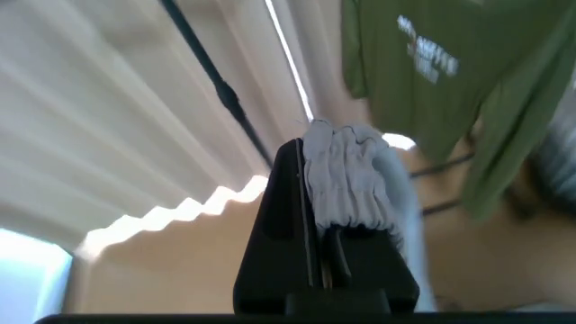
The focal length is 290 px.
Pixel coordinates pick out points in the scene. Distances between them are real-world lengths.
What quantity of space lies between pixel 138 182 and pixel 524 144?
3.668 feet

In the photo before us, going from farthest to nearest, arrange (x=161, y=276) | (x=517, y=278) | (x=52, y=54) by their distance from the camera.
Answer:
(x=161, y=276), (x=517, y=278), (x=52, y=54)

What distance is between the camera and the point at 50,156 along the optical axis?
2.900 ft

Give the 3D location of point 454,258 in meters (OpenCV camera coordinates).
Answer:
(0.578, 0.338, 0.977)

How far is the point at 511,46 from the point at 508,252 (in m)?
0.872

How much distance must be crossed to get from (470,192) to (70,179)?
3.963 feet

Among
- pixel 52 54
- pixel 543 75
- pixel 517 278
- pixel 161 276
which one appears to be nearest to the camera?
pixel 543 75

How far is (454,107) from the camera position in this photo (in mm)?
491

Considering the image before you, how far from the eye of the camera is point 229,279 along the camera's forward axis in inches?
46.69

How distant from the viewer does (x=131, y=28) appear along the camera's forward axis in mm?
591

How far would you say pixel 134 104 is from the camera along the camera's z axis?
2.520 ft

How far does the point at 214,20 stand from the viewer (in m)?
0.611

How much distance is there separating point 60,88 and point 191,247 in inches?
33.07

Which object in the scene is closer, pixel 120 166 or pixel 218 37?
pixel 218 37

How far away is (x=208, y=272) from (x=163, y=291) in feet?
0.733

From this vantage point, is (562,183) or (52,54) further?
(562,183)

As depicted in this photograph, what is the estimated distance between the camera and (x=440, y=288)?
3.114ft

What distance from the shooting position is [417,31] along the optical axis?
1.430 feet

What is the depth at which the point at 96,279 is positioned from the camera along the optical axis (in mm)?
1372

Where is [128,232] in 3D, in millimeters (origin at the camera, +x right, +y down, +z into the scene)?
(-776, 364, 1435)

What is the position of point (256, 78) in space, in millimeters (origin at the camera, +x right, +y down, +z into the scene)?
(-72, -210, 758)

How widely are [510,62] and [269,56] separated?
0.486 m

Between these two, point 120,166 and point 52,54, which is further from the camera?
point 120,166
